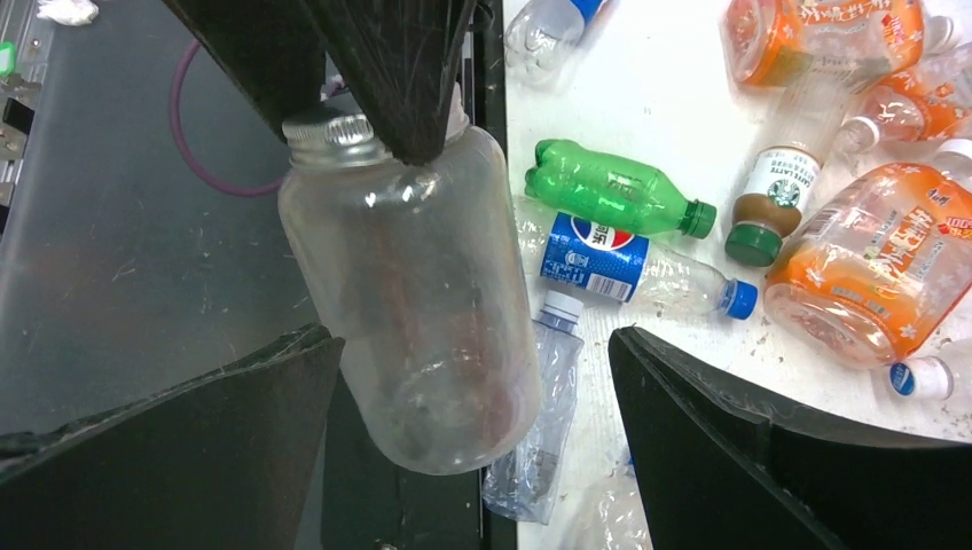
A vertical line starts at the photo's centre and slides sideways. To cross the orange-labelled bottle at (871, 265) before reaching a side edge, which way should it slide, left or right?

right

Suppose a bug flipped the camera feed horizontally. Would the orange-labelled bottle at (871, 265) then show up to the left or right of the green bottle at (614, 187)?

left

